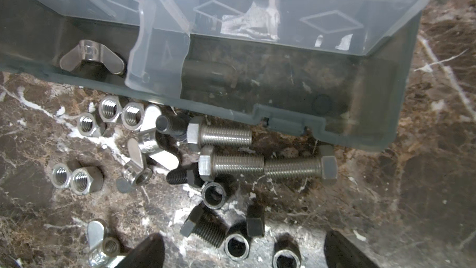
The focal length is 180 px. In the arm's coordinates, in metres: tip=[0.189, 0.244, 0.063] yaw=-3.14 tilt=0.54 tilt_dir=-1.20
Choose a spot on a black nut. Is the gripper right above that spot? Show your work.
Black nut: at (255, 217)
Spot straight below the gripper: (253, 217)
Offset right in the picture ≈ 0.001 m
Offset up in the picture ≈ 0.000 m
Picture right, in the arm's axes = (cos(yaw), sin(yaw)) = (cos(-3.14), sin(-3.14)) = (-1.000, -0.002)
Picture up, in the arm's axes = (-sin(yaw), cos(yaw)) = (0.002, -1.000)
Move = offset right · picture right + offset up · picture up = 0.001 · (-1.000, -0.002) + 0.000 · (0.002, -1.000) = (-0.001, 0.000) m
New position = tip + move = (0.189, 0.244) + (-0.001, 0.000) = (0.188, 0.244) m
Distance to move = √((-0.001)² + 0.000²) = 0.001 m
Lined up (within 0.02 m)? 0.001 < 0.02, so yes
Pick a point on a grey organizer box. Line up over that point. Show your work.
Grey organizer box: at (297, 56)
Spot straight below the gripper: (253, 217)
Offset right in the picture ≈ 0.033 m
Offset up in the picture ≈ 0.116 m
Picture right, in the arm's axes = (cos(yaw), sin(yaw)) = (cos(-3.14), sin(-3.14)) = (-1.000, -0.002)
Picture up, in the arm's axes = (-sin(yaw), cos(yaw)) = (0.002, -1.000)
Move = offset right · picture right + offset up · picture up = 0.033 · (-1.000, -0.002) + 0.116 · (0.002, -1.000) = (-0.033, -0.116) m
New position = tip + move = (0.189, 0.244) + (-0.033, -0.116) = (0.156, 0.128) m
Distance to move = √((-0.033)² + (-0.116)²) = 0.121 m
Lined up already (within 0.02 m)? 0.121 ≥ 0.02, so no
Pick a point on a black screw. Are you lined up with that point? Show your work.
Black screw: at (197, 225)
Spot straight below the gripper: (253, 217)
Offset right in the picture ≈ -0.045 m
Offset up in the picture ≈ -0.010 m
Picture right, in the arm's axes = (cos(yaw), sin(yaw)) = (cos(-3.14), sin(-3.14)) = (-1.000, -0.002)
Picture up, in the arm's axes = (-sin(yaw), cos(yaw)) = (0.002, -1.000)
Move = offset right · picture right + offset up · picture up = -0.045 · (-1.000, -0.002) + (-0.010) · (0.002, -1.000) = (0.045, 0.010) m
New position = tip + move = (0.189, 0.244) + (0.045, 0.010) = (0.234, 0.254) m
Distance to move = √(0.045² + 0.010²) = 0.046 m
Lined up (within 0.02 m)? 0.046 ≥ 0.02, so no
